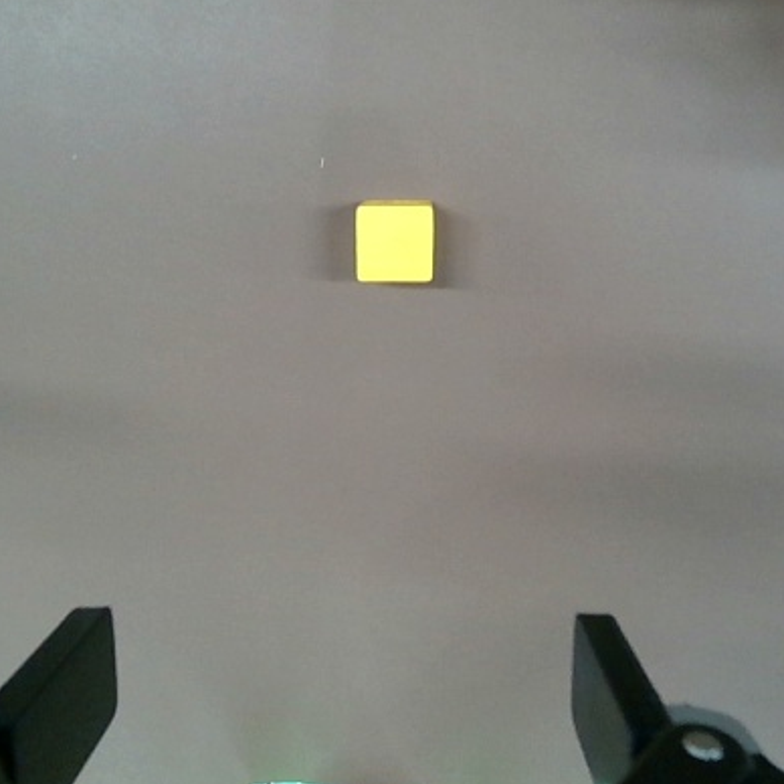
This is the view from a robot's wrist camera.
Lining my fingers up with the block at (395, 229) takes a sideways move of 9 millimetres right.
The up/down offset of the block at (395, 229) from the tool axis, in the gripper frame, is 96 millimetres up.
